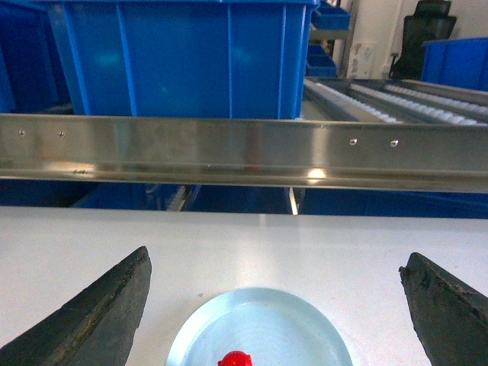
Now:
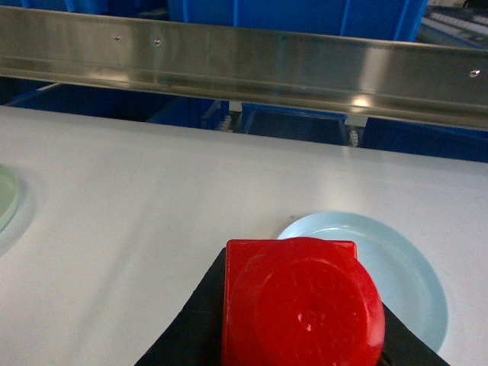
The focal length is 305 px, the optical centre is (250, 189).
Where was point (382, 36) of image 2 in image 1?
[268, 115]
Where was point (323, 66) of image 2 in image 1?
[220, 145]
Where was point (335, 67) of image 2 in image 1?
[231, 145]
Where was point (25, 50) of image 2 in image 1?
out of view
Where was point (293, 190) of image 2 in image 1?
[207, 265]
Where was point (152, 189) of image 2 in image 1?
[55, 280]
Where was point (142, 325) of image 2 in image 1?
out of view
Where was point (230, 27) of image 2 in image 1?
[128, 117]
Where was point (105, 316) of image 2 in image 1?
out of view
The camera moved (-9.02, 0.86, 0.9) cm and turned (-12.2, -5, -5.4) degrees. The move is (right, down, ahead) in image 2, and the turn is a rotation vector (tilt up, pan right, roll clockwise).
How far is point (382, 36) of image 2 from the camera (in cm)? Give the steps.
In image 1: (268, 115)
Lens distortion: small
With the camera's turn undone = (268, 115) rotated by (12.2, 5, 5.4) degrees = (308, 44)
Parallax in x = 308 - 382 = -74 px
Pixels from centre = 308 - 250 = 58 px
Depth = (focal length × move right - pixels from centre × move ahead) / parallax = (305 × (-9.02) - 58 × 0.9) / (-74) = (-2751.1 - 52.2) / (-74) = -2803.3 / (-74) = 37.9 cm
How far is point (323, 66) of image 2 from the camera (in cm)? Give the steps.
In image 1: (220, 145)
Lens distortion: small
With the camera's turn undone = (220, 145) rotated by (12.2, 5, 5.4) degrees = (254, 74)
Parallax in x = 254 - 323 = -69 px
Pixels from centre = 254 - 250 = 4 px
Depth = (focal length × move right - pixels from centre × move ahead) / parallax = (305 × (-9.02) - 4 × 0.9) / (-69) = (-2751.1 - 3.6) / (-69) = -2754.7 / (-69) = 39.9 cm
